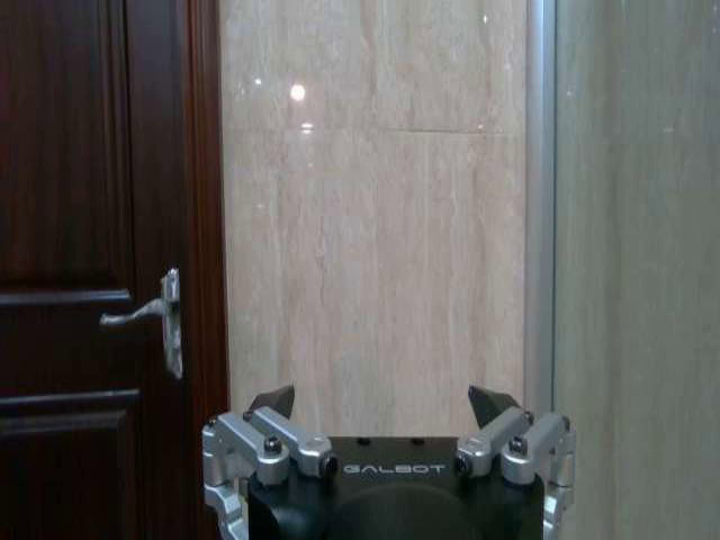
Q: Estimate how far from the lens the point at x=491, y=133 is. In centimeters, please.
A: 62.1
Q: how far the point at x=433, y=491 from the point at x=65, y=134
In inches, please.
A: 30.8
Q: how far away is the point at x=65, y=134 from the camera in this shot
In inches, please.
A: 24.9
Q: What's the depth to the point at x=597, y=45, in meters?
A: 0.607
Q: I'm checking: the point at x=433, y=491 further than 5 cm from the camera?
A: yes
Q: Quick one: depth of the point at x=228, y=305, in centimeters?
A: 58.0
